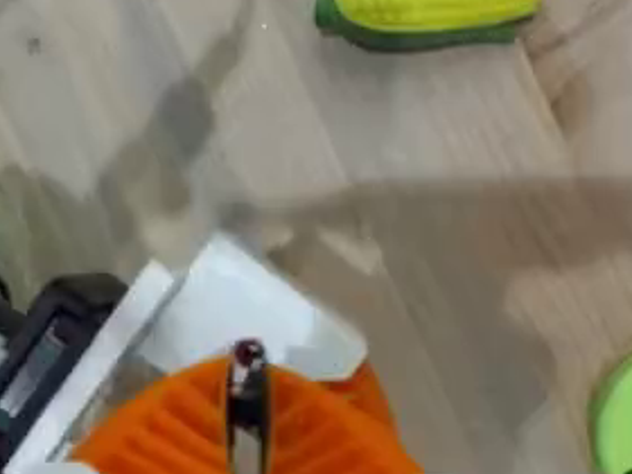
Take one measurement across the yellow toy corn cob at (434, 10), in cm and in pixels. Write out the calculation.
Actual size ≈ 9.2 cm
Opposite edges: (312, 10), (540, 10)
Size in the image = 540 - 312 = 228 px
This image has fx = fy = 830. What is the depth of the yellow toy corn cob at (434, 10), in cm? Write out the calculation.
Depth = focal length * actual size / size in the image = 830 * 9.2 / 228 = 33.5 cm
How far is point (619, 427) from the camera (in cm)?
36.5
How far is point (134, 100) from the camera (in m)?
0.391
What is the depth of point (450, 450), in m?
0.397
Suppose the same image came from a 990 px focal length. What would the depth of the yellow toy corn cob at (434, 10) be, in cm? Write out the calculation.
Depth = focal length * actual size / size in the image = 990 * 9.2 / 228 = 39.9 cm
